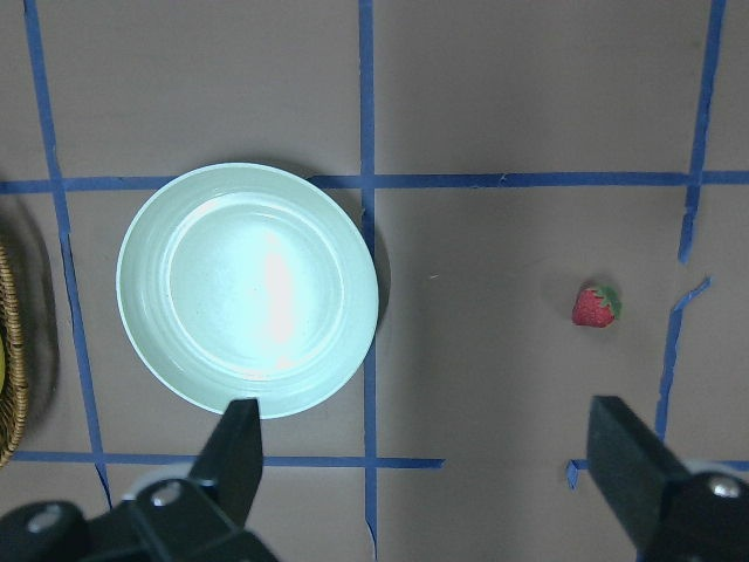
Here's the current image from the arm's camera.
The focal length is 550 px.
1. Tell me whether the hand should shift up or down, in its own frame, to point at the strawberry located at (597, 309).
down
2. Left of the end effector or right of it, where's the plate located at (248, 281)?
left
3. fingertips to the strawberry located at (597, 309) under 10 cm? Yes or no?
no
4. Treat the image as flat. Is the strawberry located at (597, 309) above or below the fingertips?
above
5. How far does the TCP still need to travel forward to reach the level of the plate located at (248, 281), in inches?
about 10.4 in
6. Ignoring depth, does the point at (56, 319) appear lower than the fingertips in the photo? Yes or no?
no
